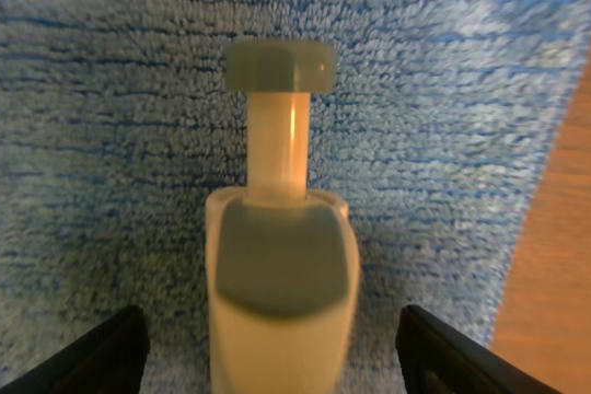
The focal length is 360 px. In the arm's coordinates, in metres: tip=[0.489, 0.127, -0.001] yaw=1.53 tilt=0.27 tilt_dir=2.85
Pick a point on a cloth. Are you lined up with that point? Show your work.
Cloth: at (50, 164)
Spot straight below the gripper: (264, 329)
Error right in the image ≈ -0.055 m
Error up in the image ≈ 0.045 m
Image right, in the arm's axes = (cos(yaw), sin(yaw)) = (cos(1.53), sin(1.53)) = (0.041, 0.999)
Image up, in the arm's axes = (-sin(yaw), cos(yaw)) = (-0.999, 0.041)
Move = error right × image right + error up × image up = -0.055 × (0.041, 0.999) + 0.045 × (-0.999, 0.041) = (-0.047, -0.053) m
New position = tip + move = (0.489, 0.127) + (-0.047, -0.053) = (0.442, 0.074) m
Length of the move = √((-0.047)² + (-0.053)²) = 0.071 m
Lined up (within 0.02 m)? 0.071 ≥ 0.02, so no
